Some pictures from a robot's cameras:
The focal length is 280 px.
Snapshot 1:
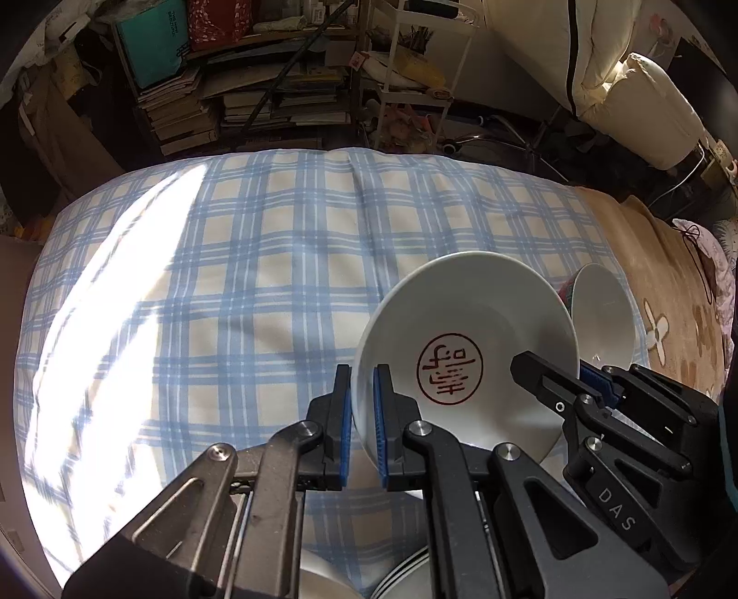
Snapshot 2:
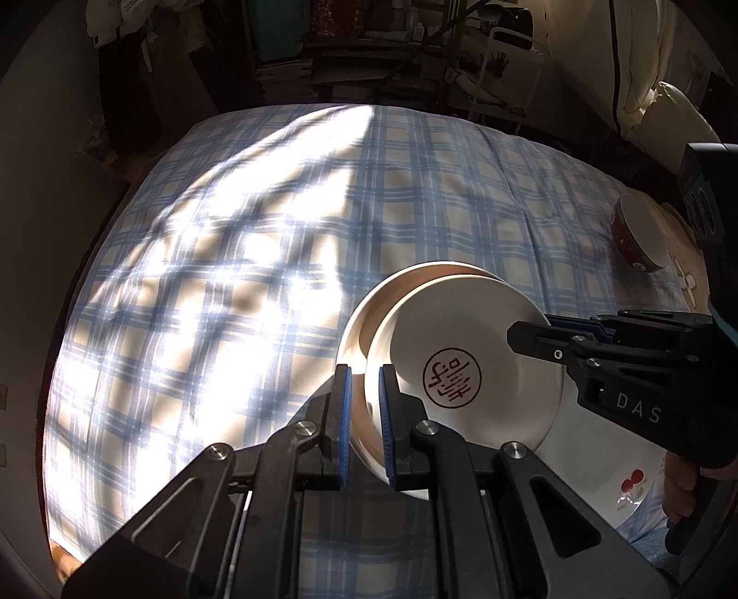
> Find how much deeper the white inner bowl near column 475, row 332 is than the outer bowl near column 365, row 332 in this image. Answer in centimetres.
2.3cm
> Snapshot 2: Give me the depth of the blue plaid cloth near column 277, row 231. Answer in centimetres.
23.9cm
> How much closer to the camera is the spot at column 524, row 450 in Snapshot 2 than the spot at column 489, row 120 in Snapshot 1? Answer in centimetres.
93.4cm
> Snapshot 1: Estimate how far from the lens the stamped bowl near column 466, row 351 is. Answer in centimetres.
15.3cm
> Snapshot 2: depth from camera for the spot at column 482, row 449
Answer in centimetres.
7.1cm
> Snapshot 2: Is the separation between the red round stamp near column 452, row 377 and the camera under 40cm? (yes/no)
yes
